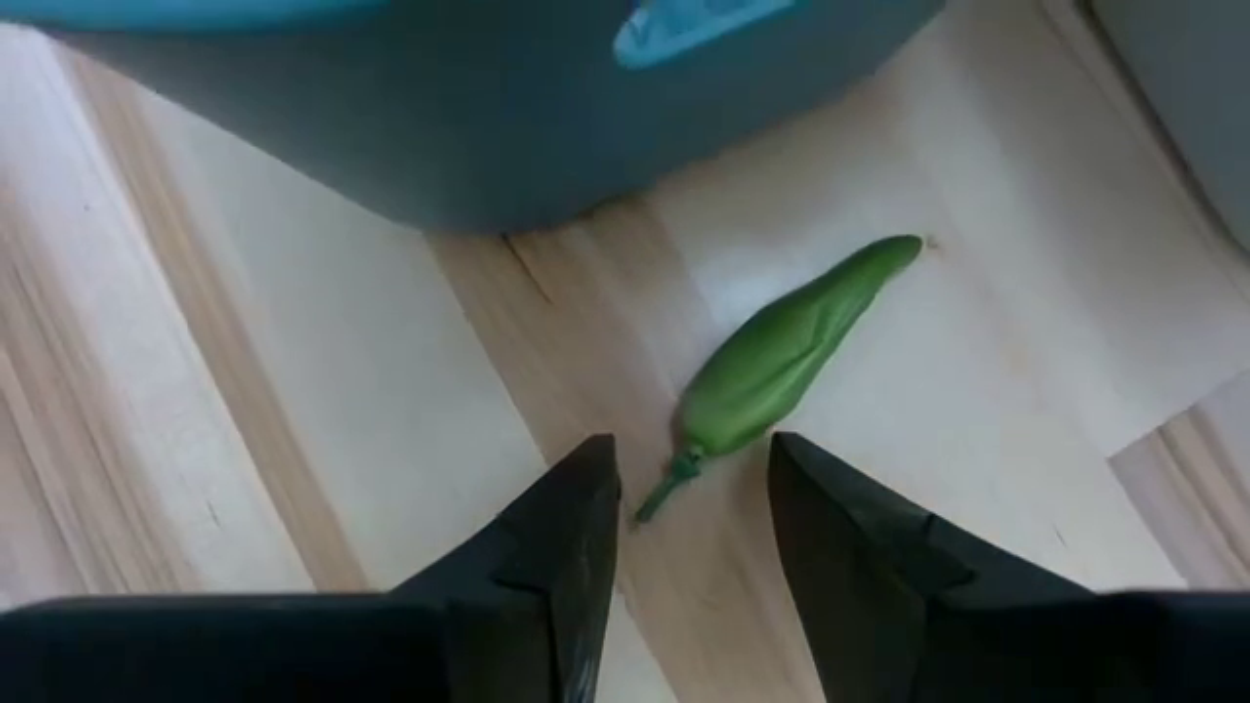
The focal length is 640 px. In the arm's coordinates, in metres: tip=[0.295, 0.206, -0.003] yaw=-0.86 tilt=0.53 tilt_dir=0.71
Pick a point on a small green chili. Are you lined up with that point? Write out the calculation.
Small green chili: at (793, 362)
Going straight down, the gripper lands at: (694, 461)
Error right in the image ~ 0.017 m
Error up in the image ~ 0.016 m
Image right, in the arm's axes = (cos(yaw), sin(yaw)) = (cos(-0.86), sin(-0.86)) = (0.652, -0.758)
Image up, in the arm's axes = (-sin(yaw), cos(yaw)) = (0.758, 0.652)
Move = error right * image right + error up * image up = 0.017 * (0.652, -0.758) + 0.016 * (0.758, 0.652) = (0.023, -0.002) m
Target = tip + move = (0.295, 0.206) + (0.023, -0.002) = (0.318, 0.204) m
Distance to move = sqrt(0.023**2 + (-0.002)**2) = 0.023 m
Lined up (within 0.02 m)? 0.023 >= 0.02, so no
